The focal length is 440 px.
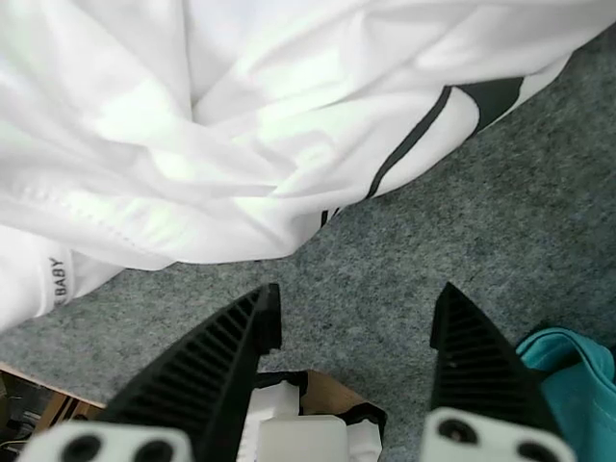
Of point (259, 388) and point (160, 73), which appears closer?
point (160, 73)

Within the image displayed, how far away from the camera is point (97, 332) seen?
7.75 inches

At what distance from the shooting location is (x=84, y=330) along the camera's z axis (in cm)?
19.6

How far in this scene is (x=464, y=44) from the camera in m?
0.108

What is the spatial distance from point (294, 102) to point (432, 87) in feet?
0.113

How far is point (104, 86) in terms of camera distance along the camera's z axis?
0.103m

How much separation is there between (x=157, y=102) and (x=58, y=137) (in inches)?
0.97

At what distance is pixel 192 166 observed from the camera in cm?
11.7

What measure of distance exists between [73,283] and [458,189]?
0.132 m

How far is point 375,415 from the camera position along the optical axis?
0.222m

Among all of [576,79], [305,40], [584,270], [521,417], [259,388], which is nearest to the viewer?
[521,417]

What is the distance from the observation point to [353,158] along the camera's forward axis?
111mm

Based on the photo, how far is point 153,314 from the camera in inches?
7.48

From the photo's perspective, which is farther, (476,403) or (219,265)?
(219,265)

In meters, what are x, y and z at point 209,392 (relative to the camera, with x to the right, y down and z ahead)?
(-0.018, 0.034, 0.089)

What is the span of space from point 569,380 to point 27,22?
224mm

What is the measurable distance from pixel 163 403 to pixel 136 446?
0.045 feet

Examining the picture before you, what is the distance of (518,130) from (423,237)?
48mm

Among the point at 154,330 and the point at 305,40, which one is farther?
the point at 154,330

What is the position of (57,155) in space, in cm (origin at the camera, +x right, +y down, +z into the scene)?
(-5.8, -1.7, 10.6)

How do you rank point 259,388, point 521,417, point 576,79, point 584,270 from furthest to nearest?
point 259,388 > point 584,270 > point 576,79 > point 521,417

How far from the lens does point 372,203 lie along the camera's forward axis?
0.520 feet

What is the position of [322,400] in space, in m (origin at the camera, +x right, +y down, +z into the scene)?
(0.013, 0.088, 0.221)
